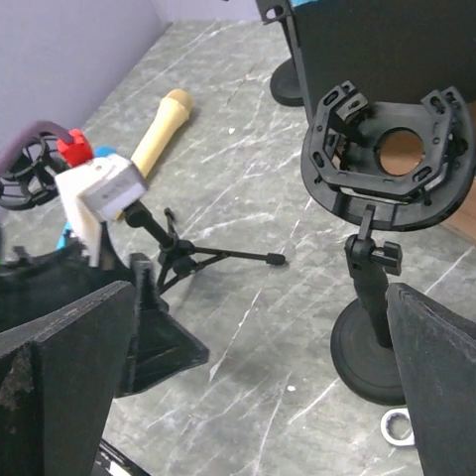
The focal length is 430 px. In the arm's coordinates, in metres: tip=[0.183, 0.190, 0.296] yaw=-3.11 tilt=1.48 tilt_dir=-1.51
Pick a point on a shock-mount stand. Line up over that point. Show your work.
Shock-mount stand: at (385, 202)
Going straight down, the gripper lands at: (374, 435)
Gap right in the image ≈ 0.046 m
Gap up in the image ≈ 0.092 m
Image right, in the arm's axes = (cos(yaw), sin(yaw)) = (cos(-3.11), sin(-3.11)) = (-1.000, -0.032)
Image up, in the arm's axes = (-sin(yaw), cos(yaw)) = (0.032, -1.000)
Move = gap right × image right + gap up × image up = 0.046 × (-1.000, -0.032) + 0.092 × (0.032, -1.000) = (-0.043, -0.093) m
Target = tip + move = (0.183, 0.190) + (-0.043, -0.093) = (0.140, 0.097) m
Length of the move = √((-0.043)² + (-0.093)²) = 0.102 m
Already lined up (within 0.02 m)? 0.102 ≥ 0.02, so no
